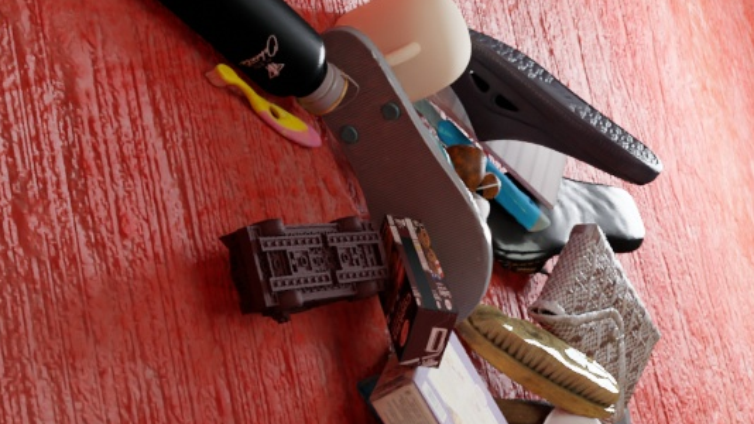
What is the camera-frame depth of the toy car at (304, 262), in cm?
93.4
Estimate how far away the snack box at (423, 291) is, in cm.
101.4
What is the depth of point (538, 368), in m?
1.194
